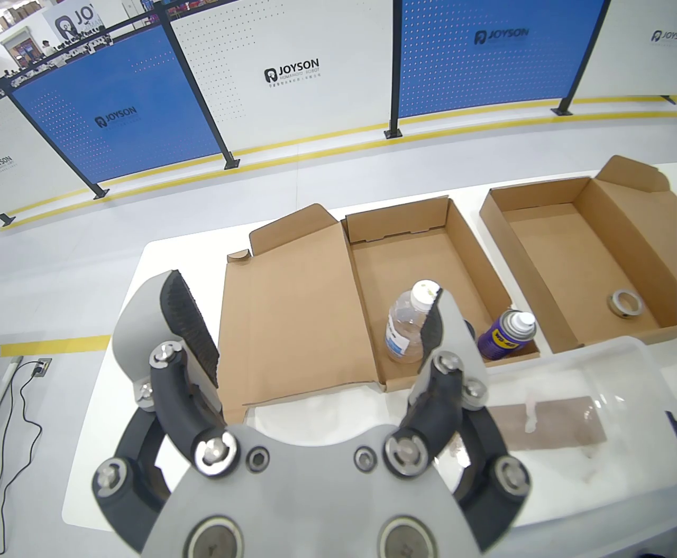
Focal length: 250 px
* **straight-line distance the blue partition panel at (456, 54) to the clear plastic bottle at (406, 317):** 238.1 cm.
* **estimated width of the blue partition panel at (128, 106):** 94.1 cm.
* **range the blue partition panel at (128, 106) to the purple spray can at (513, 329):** 279.8 cm.
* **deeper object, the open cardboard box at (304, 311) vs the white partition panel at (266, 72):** The white partition panel.
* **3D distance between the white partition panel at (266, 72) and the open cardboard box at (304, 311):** 212.2 cm.
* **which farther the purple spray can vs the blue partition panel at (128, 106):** The blue partition panel.
